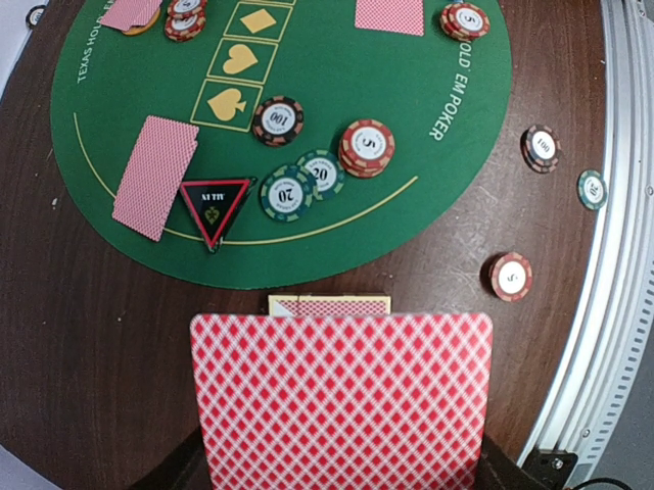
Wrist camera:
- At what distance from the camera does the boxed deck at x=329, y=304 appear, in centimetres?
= 25.1
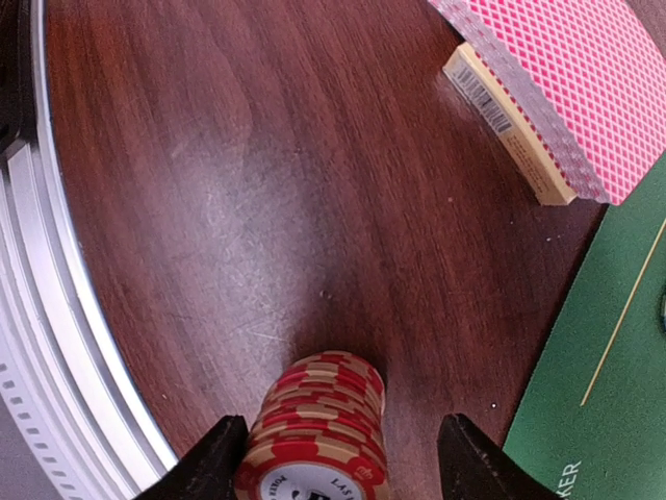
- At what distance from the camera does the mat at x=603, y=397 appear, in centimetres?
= 12.5
